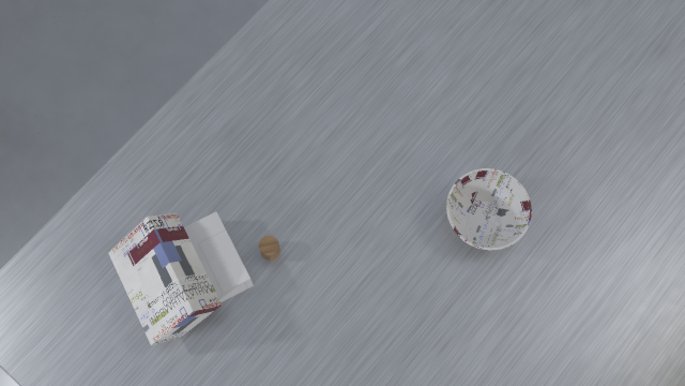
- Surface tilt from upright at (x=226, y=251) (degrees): 90
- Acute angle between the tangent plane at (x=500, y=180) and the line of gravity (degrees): 26
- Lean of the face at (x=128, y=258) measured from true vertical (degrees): 49
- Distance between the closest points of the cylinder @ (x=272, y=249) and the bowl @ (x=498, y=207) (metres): 0.176
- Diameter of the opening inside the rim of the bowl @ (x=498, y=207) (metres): 0.084
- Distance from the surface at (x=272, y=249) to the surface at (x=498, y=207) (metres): 0.247
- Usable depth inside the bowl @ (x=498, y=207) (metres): 0.036
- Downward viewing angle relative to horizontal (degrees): 72
